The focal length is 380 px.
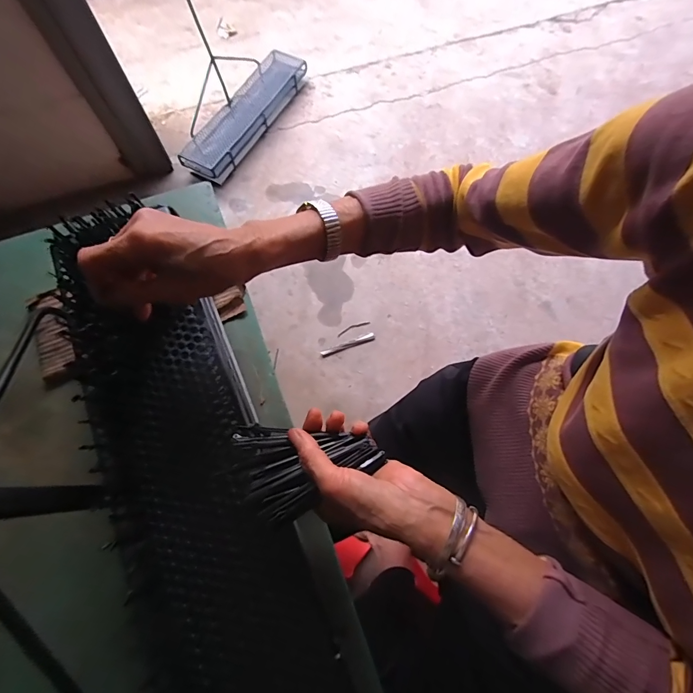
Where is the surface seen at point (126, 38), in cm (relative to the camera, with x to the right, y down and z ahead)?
(-102.7, -143.6, 175.5)

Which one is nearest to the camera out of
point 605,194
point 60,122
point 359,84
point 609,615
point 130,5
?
point 605,194

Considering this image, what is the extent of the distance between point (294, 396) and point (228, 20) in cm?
193.3

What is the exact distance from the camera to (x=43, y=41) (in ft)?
3.091

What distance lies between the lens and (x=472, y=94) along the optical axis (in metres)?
1.585

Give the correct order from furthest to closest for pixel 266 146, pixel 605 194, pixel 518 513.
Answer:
pixel 266 146 > pixel 518 513 > pixel 605 194

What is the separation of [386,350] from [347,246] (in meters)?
0.793

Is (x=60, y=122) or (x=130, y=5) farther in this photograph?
(x=130, y=5)

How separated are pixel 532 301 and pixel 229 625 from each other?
1.166 meters

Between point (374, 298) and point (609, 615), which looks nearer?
point (609, 615)

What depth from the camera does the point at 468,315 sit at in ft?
3.937

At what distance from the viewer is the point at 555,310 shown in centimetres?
116.7

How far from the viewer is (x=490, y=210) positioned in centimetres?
31.9

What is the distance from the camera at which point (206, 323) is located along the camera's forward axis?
421 millimetres

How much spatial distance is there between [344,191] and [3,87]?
0.960 meters

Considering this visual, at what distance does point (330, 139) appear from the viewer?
1488 mm

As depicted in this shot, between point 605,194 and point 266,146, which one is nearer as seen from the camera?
point 605,194

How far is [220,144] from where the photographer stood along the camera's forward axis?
4.333 feet

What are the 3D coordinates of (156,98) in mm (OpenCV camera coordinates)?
(-783, -1022, 1552)

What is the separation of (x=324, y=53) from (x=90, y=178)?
3.861ft

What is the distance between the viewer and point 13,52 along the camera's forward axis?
3.065 ft

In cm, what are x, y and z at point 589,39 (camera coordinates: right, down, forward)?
(112.5, -142.0, 173.3)

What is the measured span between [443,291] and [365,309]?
0.873 ft
